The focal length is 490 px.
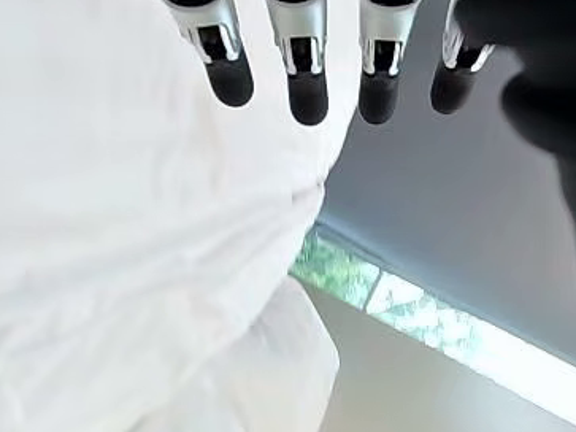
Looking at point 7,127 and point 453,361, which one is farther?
point 453,361

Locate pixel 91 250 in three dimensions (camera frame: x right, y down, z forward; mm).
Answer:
(-145, 25, 392)

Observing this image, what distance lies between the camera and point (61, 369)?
43.3 centimetres

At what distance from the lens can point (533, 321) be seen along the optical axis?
3.922ft

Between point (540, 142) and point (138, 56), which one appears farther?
point (138, 56)

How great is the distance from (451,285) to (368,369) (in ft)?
1.018

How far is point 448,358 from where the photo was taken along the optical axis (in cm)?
127.7

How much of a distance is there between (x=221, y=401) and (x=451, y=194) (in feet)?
2.292

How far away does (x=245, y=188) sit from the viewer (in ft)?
1.938

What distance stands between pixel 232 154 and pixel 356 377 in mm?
716

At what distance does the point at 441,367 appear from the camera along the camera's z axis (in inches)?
48.41

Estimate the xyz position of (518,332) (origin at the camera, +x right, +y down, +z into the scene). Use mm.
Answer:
(585, 297, 1221)

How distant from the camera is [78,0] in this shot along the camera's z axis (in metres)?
0.276

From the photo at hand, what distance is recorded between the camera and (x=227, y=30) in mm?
142

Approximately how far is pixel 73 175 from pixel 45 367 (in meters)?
0.170

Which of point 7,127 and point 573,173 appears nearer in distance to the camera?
point 573,173

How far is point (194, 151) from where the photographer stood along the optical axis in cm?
45.4

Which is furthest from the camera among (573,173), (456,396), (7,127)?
(456,396)

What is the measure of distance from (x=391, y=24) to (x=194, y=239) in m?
0.417

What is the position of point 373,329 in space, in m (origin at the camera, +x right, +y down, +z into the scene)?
(0.221, 0.291, 1.266)

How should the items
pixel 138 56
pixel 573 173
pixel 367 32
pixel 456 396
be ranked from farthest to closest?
pixel 456 396
pixel 138 56
pixel 367 32
pixel 573 173

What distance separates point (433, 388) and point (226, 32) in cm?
115.0

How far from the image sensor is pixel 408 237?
3.976 ft
